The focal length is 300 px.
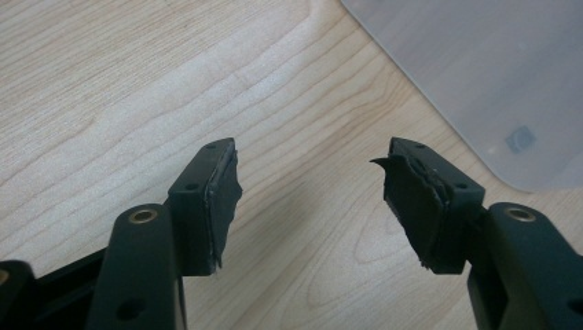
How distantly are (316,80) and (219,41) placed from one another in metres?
0.06

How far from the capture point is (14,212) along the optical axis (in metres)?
0.13

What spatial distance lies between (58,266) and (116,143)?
0.06 metres

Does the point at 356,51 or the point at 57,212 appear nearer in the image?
the point at 57,212

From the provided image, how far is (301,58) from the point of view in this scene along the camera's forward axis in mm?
162

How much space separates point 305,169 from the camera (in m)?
0.15

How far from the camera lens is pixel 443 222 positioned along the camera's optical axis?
0.08m

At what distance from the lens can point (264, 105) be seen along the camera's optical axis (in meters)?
0.15

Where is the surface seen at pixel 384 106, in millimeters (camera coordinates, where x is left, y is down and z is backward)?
(-50, -32, -161)

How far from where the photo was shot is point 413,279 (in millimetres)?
142

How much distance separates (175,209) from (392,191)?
70 millimetres

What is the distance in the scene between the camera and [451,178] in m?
0.08

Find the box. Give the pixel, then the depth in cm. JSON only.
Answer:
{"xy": [497, 76], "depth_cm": 17.3}

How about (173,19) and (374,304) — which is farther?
(173,19)

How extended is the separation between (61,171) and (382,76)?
6.57 inches

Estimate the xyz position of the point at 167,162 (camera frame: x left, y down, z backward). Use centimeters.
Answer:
(5.9, -0.1, -14.1)

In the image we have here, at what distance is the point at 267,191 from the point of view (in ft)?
0.47

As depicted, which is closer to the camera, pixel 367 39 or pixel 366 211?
pixel 366 211
